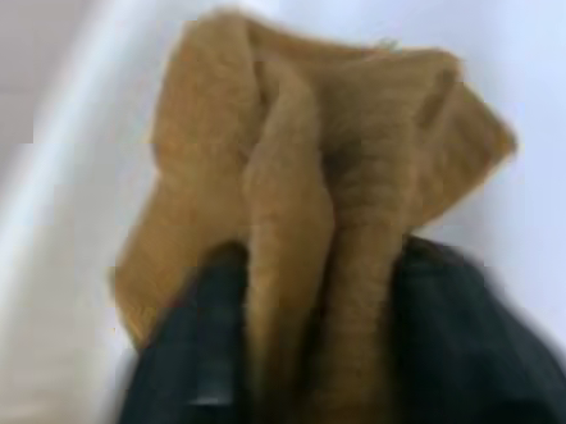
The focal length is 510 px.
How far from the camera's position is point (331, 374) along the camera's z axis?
0.071 metres

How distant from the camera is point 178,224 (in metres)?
0.104

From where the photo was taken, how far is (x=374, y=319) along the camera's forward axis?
0.073m

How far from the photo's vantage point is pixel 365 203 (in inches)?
3.06

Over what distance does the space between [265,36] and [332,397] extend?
72mm

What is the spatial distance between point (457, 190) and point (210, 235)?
1.92 inches

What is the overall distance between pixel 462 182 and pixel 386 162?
27mm

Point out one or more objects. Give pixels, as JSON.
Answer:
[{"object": "bunched mustard sock", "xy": [318, 142]}]

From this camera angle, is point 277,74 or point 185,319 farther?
point 277,74

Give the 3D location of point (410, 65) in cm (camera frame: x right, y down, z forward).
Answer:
(2.3, -2.7, 9.4)

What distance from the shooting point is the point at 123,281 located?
0.362ft

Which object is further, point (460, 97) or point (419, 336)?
point (460, 97)

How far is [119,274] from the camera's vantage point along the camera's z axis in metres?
0.111

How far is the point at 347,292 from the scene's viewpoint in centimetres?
7.4

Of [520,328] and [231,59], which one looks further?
[231,59]

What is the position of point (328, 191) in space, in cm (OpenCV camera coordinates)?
(0.7, -0.3, 7.9)

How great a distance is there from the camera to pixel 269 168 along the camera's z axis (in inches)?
2.92

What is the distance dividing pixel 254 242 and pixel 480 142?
5.5 cm
